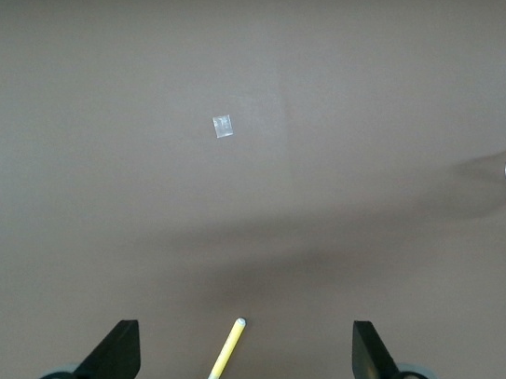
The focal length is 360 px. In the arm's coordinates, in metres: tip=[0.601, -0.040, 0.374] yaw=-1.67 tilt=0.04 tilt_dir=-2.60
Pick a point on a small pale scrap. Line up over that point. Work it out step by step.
Small pale scrap: pixel (222, 128)
Going straight down, the gripper lands at: (256, 202)
Gap right in the image ≈ -0.047 m
Gap up in the image ≈ 0.112 m
Image right, in the arm's axes = (cos(yaw), sin(yaw)) = (cos(-1.67), sin(-1.67)) = (-0.099, -0.995)
Image up, in the arm's axes = (-sin(yaw), cos(yaw)) = (0.995, -0.099)
Move = gap right × image right + gap up × image up = -0.047 × (-0.099, -0.995) + 0.112 × (0.995, -0.099) = (0.116, 0.036) m
Target = tip + move = (0.601, -0.040) + (0.116, 0.036) = (0.717, -0.004) m
Distance to move = √(0.116² + 0.036²) = 0.121 m
Lined up to begin with (within 0.02 m)? 0.121 ≥ 0.02, so no
